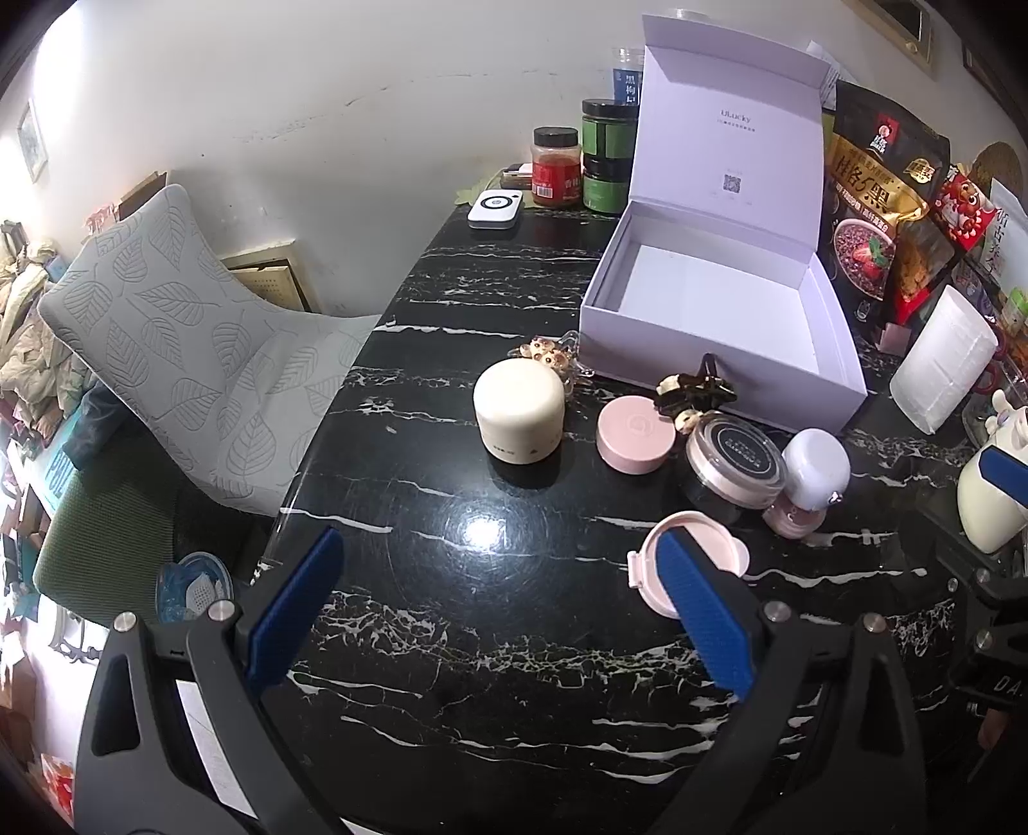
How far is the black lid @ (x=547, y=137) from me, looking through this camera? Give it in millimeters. Around 411 mm.
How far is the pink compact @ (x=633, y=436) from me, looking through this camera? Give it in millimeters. Around 229 mm.
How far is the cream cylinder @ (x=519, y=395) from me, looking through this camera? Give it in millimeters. Around 223 mm.
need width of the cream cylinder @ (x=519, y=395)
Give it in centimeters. Around 5.0 cm.
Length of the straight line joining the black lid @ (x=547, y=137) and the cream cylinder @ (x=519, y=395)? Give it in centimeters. Around 39.1 cm.
